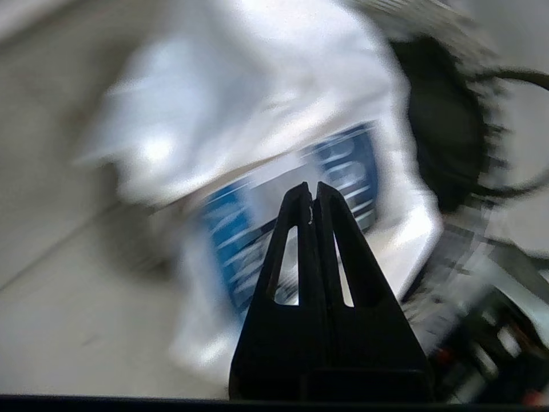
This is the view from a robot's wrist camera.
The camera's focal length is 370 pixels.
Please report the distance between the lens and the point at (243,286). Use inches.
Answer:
About 9.9in.
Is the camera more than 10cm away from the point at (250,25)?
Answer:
Yes
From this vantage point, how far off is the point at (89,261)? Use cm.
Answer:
It's about 59.0cm away.
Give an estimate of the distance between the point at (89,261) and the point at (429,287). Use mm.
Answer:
About 501mm.
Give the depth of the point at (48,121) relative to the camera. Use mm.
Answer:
I'd estimate 555mm.
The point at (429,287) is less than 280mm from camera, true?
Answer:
No
